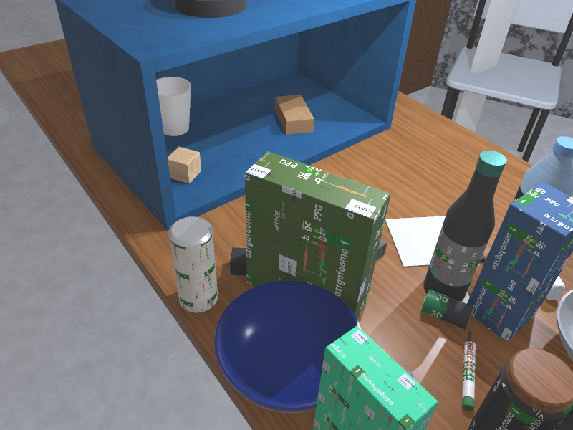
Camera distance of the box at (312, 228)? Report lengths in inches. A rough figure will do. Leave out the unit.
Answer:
23
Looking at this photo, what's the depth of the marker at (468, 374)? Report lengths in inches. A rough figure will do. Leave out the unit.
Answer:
24
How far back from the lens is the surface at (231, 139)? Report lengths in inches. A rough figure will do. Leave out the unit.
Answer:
38
